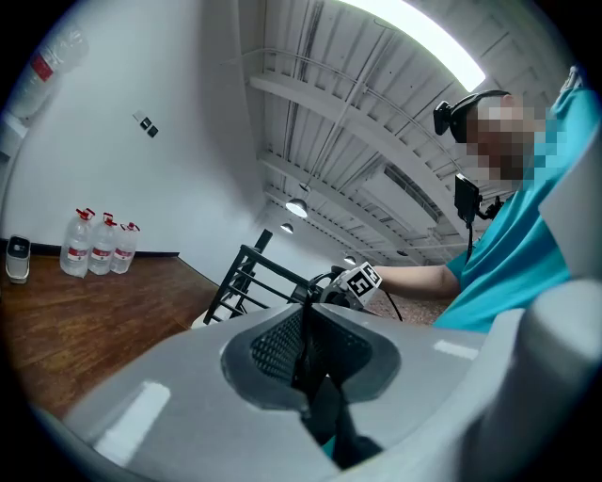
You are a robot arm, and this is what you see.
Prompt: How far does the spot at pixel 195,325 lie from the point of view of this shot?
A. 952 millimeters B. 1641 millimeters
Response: A. 952 millimeters

